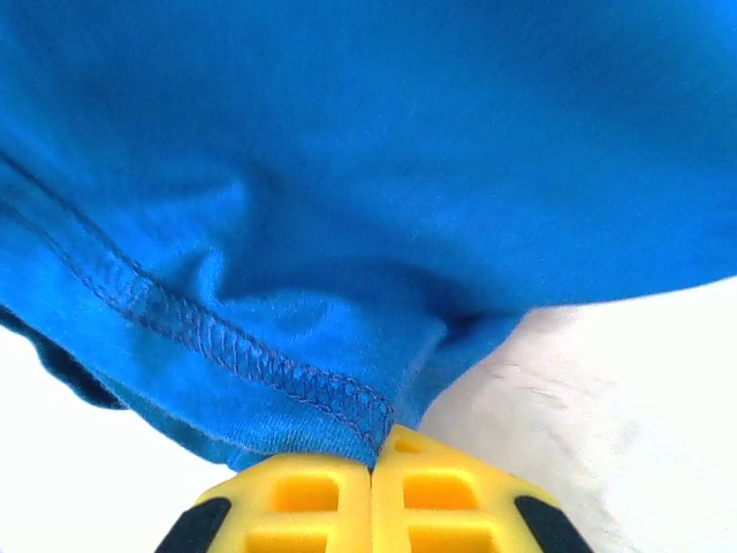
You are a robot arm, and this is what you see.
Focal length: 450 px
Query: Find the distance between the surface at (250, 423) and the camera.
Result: It's 7.4 centimeters away.
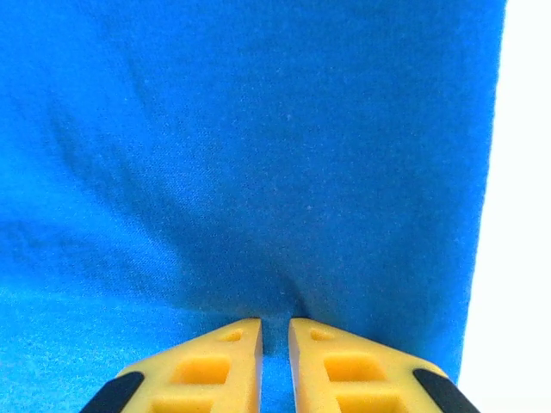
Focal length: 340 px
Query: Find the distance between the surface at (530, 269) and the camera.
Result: It's 8.3 centimeters away.
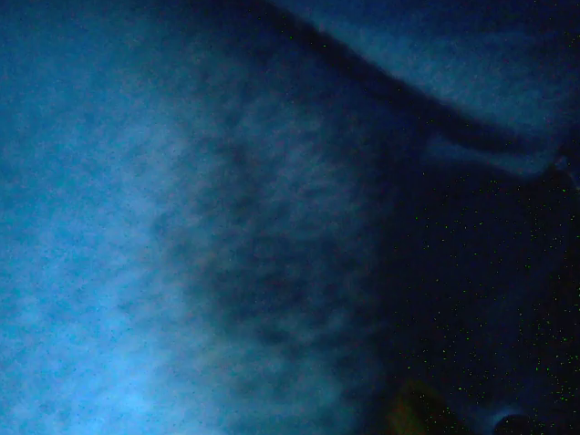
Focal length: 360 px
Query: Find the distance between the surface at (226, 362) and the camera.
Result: It's 4.7 centimeters away.
